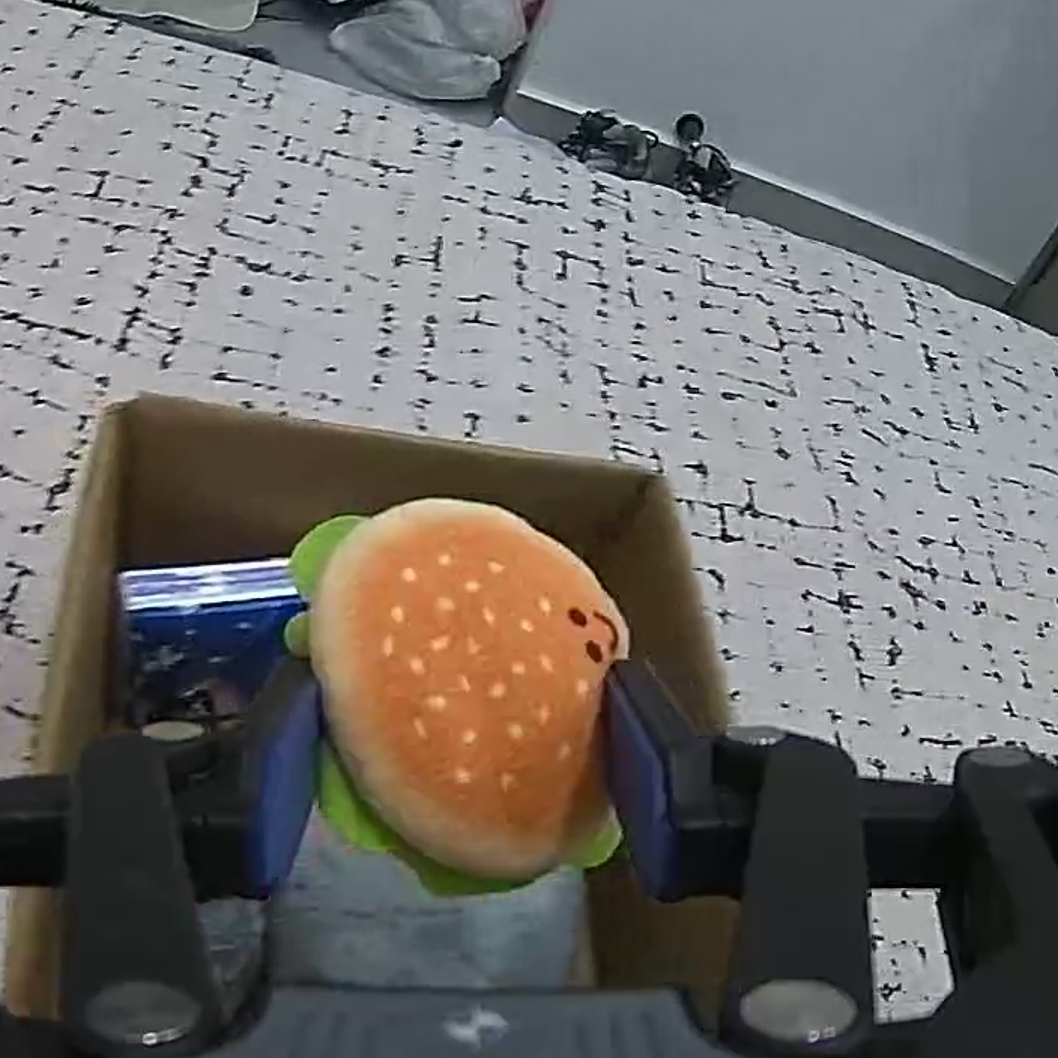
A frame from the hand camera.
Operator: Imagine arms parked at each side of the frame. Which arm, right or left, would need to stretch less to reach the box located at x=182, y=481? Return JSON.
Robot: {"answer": "left"}
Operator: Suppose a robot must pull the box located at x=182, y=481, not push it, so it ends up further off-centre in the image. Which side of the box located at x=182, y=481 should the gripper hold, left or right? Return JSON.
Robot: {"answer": "left"}
